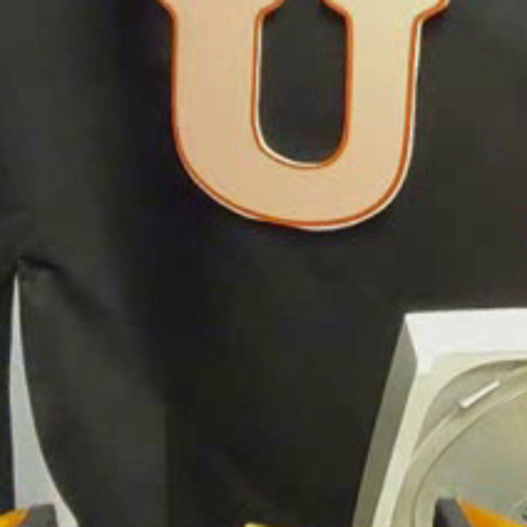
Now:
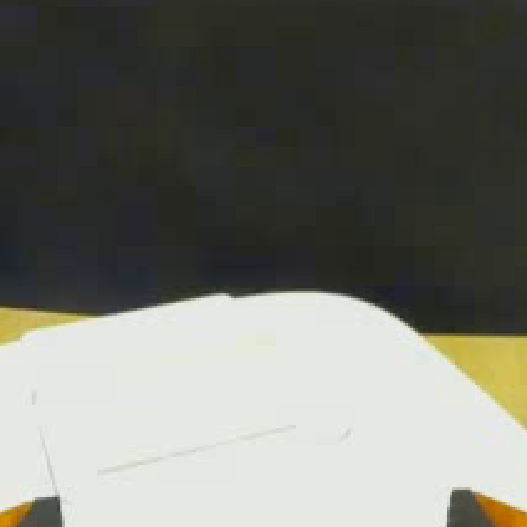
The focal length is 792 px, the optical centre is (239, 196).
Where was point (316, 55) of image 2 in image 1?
out of view
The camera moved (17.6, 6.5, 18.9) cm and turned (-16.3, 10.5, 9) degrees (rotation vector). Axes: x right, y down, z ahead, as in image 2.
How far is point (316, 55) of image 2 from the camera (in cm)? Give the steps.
Match in image 1: out of view, so can't triangulate
Estimated depth ≈ 60.4 cm
